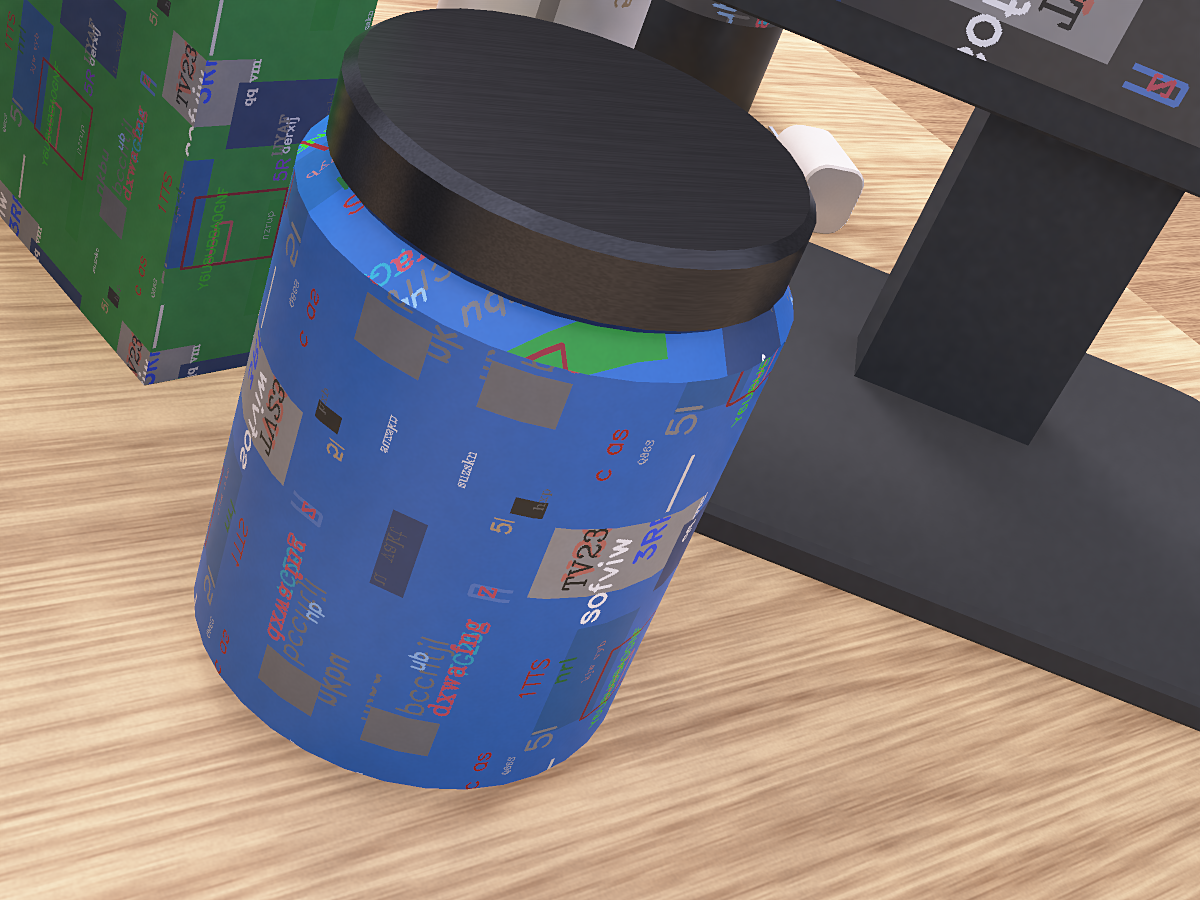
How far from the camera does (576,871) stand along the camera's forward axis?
0.911 feet

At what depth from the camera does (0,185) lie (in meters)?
0.376

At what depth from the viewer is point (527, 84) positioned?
24.7 centimetres

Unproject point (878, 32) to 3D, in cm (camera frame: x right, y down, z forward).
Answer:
(7.0, -10.4, 37.9)

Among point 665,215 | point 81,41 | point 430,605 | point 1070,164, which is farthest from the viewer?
point 1070,164

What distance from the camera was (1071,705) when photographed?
36.7cm

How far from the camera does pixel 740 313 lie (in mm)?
232

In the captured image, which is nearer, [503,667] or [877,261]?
[503,667]

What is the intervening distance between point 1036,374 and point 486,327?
0.253 m

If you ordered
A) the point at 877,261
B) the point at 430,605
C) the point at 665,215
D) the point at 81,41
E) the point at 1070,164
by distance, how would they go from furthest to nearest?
the point at 877,261 > the point at 1070,164 > the point at 81,41 > the point at 430,605 > the point at 665,215

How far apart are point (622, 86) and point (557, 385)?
0.215 ft

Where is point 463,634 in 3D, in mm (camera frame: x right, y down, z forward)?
(-23, 31, 251)

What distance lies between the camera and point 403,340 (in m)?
0.224

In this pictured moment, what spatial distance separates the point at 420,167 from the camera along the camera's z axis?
0.706 ft

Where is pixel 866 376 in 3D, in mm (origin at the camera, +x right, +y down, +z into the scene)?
(77, -21, 441)

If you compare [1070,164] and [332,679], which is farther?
[1070,164]

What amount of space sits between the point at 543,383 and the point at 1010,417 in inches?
9.91

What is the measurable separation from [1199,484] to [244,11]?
314 mm

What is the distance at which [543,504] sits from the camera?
23.6 cm

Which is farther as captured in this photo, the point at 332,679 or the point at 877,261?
the point at 877,261

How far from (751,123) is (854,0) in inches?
5.02

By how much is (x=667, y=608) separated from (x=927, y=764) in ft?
0.219

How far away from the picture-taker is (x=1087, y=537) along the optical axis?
1.354 feet
